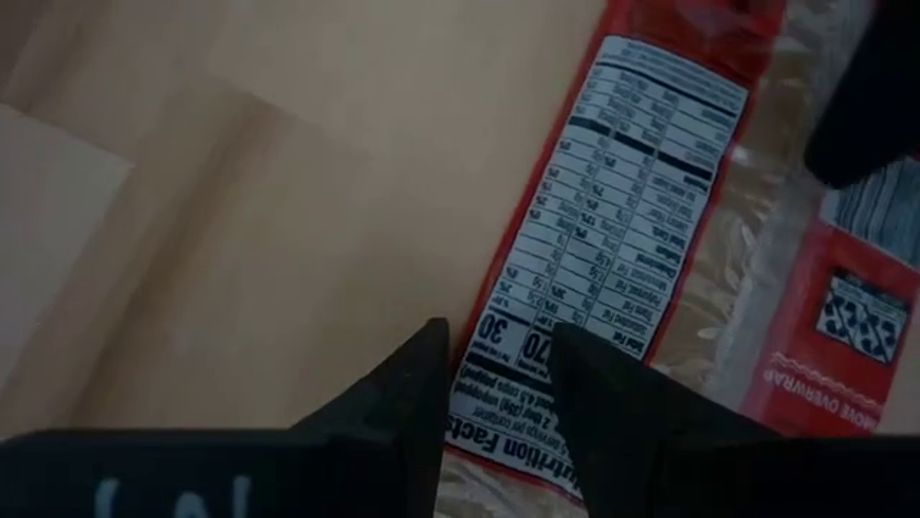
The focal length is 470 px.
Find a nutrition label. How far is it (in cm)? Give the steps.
Position in the image: (618, 216)
Edge pixels: (505, 465), (686, 59)
Size in pixels = sqrt((686 - 505)^2 + (465 - 59)^2) = 445 px
Actual size: about 11.0 cm
Distance from the camera = focal length * actual size / size in pixels = 470 * 11.0 / 445 = 11.6 cm
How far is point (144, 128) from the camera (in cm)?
9.7
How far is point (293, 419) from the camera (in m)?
0.10
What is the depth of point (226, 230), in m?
0.10
